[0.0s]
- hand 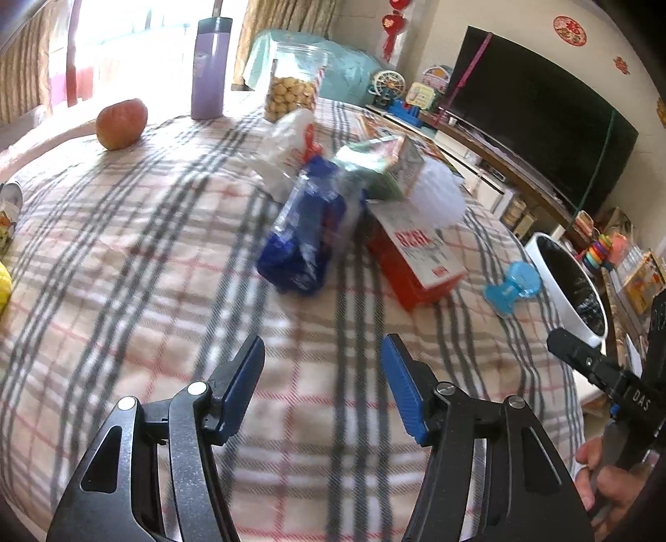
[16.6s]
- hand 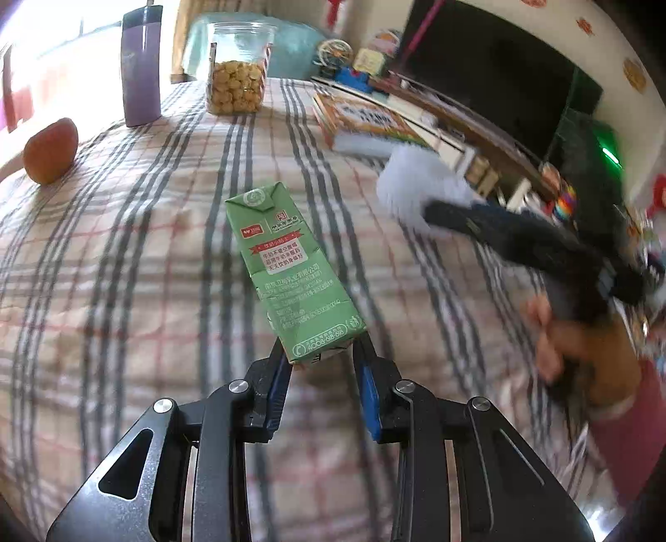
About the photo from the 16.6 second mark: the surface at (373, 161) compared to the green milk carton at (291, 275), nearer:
green milk carton at (291, 275)
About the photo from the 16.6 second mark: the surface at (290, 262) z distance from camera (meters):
0.103
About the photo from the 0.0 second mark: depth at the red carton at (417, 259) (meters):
0.169
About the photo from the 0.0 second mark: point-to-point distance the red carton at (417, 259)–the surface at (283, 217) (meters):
0.094
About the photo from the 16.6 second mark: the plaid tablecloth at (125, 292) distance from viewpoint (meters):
0.127
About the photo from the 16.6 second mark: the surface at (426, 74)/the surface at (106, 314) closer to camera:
surface at (106, 314)
